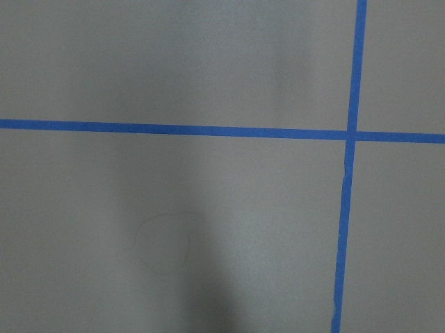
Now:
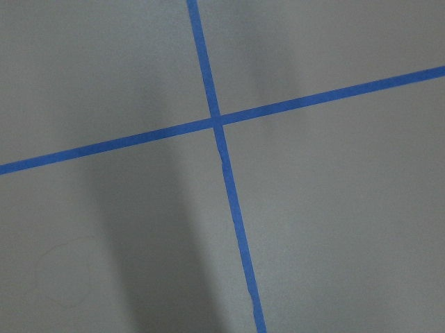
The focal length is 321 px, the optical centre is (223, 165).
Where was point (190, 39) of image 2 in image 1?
[348, 50]
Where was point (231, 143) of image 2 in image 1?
[359, 159]
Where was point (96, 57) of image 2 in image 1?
[253, 43]
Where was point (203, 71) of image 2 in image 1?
[352, 84]
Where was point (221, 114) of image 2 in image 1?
[357, 130]
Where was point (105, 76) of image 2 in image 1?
[255, 64]
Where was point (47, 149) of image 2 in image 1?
[179, 120]
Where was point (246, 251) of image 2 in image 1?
[342, 263]
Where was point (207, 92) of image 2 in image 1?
[350, 105]
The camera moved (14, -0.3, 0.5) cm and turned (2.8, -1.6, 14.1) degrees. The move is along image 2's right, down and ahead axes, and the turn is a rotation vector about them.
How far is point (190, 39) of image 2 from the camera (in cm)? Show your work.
In image 1: (348, 50)
Lens distortion: small
Corrected for the turn = (348, 50) rotated by (-2.8, 1.6, -14.1) degrees = (326, 39)
Disparity in x = 326 - 190 = 136 px
Pixels from centre = 326 - 223 = 103 px
Depth = (focal length × move right - pixels from centre × move ahead) / disparity = (321 × 14 - 103 × 0.5) / 136 = (4494 - 51.5) / 136 = 4442.5 / 136 = 32.7 cm
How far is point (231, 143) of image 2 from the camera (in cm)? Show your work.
In image 1: (359, 159)
Lens distortion: small
Corrected for the turn = (359, 159) rotated by (-2.8, 1.6, -14.1) degrees = (366, 140)
Disparity in x = 366 - 231 = 135 px
Pixels from centre = 366 - 223 = 143 px
Depth = (focal length × move right - pixels from centre × move ahead) / disparity = (321 × 14 - 143 × 0.5) / 135 = (4494 - 71.5) / 135 = 4422.5 / 135 = 32.8 cm
